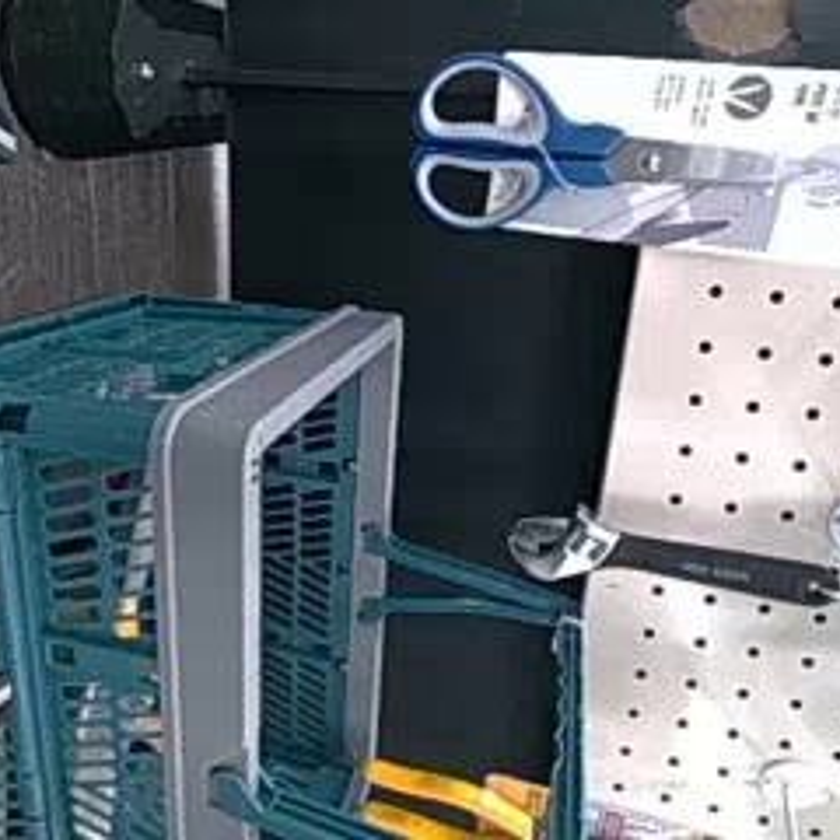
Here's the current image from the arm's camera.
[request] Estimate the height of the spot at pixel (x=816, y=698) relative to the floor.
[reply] Its height is 414 mm.
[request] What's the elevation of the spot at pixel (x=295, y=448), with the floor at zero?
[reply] It's 102 mm up.
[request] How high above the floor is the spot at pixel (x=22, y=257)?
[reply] Its height is 0 mm.
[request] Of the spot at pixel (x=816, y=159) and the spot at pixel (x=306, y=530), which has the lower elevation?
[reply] The spot at pixel (x=306, y=530) is lower.
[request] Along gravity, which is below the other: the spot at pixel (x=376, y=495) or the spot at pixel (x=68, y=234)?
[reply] It's the spot at pixel (x=68, y=234).
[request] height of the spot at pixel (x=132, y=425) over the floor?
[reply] Its height is 116 mm.
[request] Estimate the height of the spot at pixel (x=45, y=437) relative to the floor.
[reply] Its height is 88 mm.
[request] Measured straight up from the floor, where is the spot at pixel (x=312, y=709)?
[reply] It's 125 mm up.
